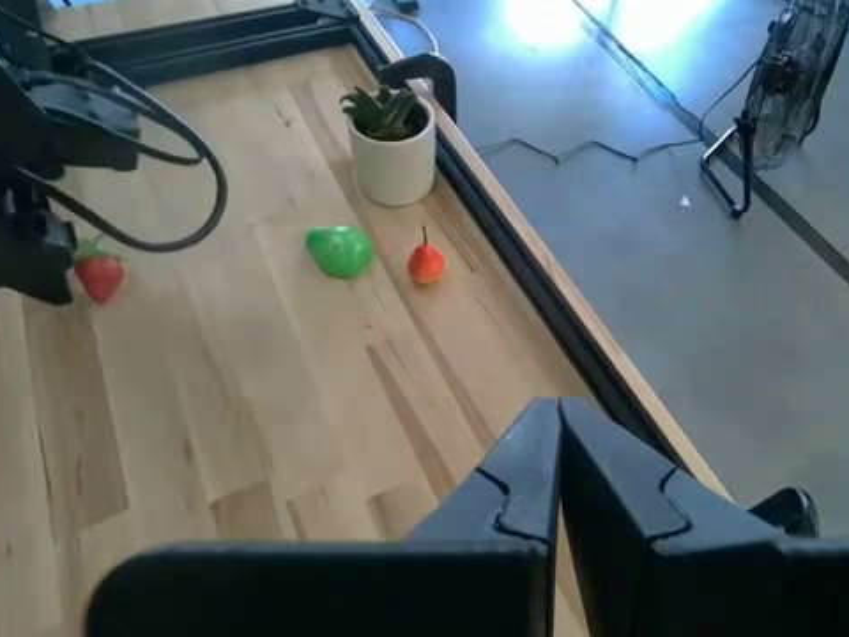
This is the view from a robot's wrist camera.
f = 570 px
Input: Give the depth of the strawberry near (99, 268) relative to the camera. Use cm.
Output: 43.8 centimeters
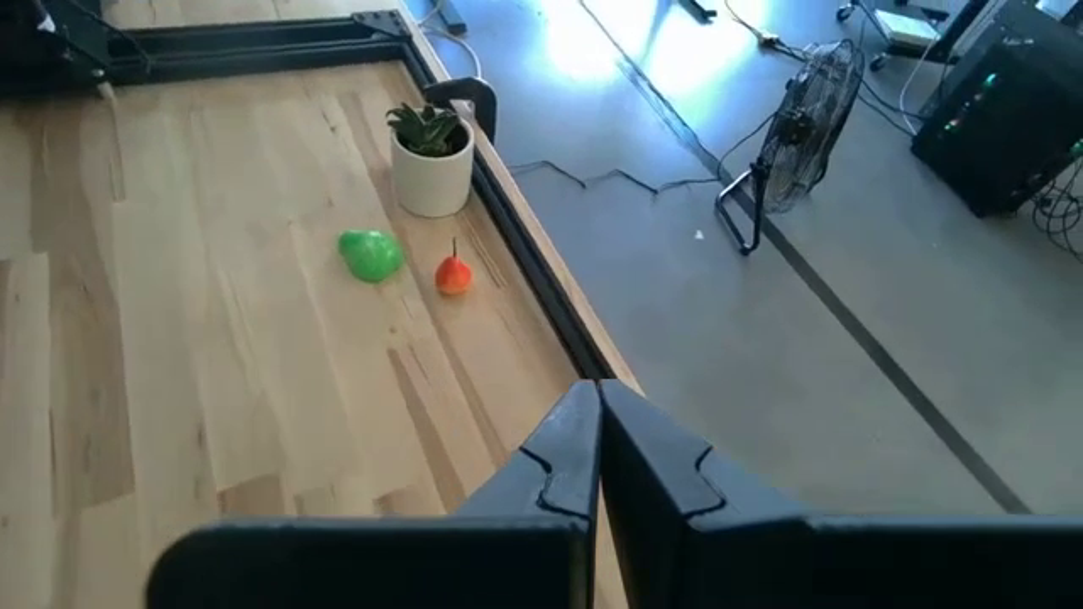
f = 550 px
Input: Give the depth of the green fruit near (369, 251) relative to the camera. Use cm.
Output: 47.9 centimeters
